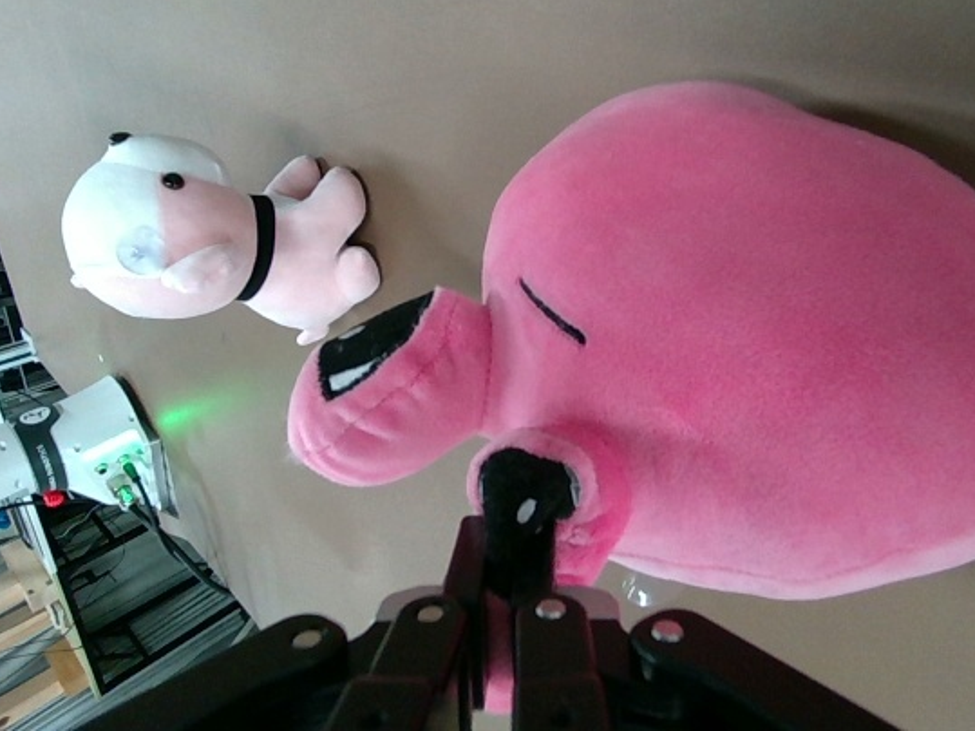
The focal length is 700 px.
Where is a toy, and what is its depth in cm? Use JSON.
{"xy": [760, 355], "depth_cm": 18.4}
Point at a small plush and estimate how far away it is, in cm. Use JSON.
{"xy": [165, 241], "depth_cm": 39.2}
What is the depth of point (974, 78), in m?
0.23
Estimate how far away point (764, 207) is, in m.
0.20
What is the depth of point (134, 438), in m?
1.04
